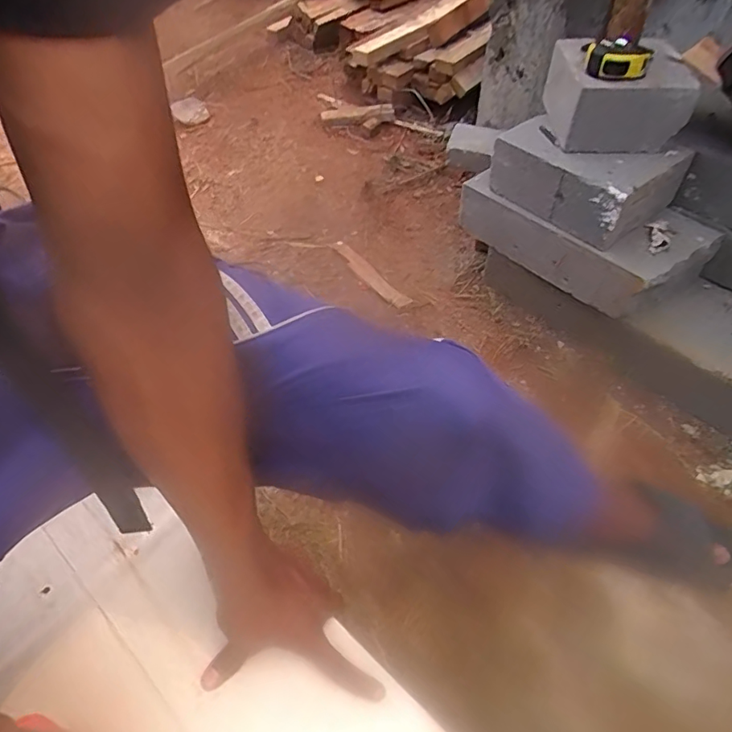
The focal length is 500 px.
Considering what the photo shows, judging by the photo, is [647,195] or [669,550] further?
[647,195]

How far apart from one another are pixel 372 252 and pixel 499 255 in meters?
0.324

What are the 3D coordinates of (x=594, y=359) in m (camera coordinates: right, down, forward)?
(0.424, -0.011, 0.923)

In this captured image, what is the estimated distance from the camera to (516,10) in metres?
1.313

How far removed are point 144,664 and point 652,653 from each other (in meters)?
0.591

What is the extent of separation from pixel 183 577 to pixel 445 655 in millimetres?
360

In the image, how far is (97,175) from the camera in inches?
8.02

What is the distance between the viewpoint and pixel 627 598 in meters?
0.650

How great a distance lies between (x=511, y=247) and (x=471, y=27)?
119.2 centimetres

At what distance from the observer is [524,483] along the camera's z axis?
467mm

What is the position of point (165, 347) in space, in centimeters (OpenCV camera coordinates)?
(-10.6, -1.0, 26.2)

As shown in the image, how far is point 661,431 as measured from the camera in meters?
0.843

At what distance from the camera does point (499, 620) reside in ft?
2.151

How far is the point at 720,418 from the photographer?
83.1 centimetres

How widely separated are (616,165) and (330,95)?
1177 mm

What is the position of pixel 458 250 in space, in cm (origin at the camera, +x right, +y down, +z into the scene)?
(21.7, -27.2, 117.1)

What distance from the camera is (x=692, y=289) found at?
93.1 cm

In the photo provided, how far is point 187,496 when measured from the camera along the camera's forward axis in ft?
1.054

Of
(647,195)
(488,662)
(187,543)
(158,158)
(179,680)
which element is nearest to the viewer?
(158,158)

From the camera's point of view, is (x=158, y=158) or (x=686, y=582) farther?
(x=686, y=582)

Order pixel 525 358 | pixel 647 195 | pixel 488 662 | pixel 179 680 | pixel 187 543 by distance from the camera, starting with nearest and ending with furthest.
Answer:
pixel 179 680
pixel 187 543
pixel 488 662
pixel 647 195
pixel 525 358

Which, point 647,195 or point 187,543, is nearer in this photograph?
point 187,543

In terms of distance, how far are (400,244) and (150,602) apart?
0.929 metres
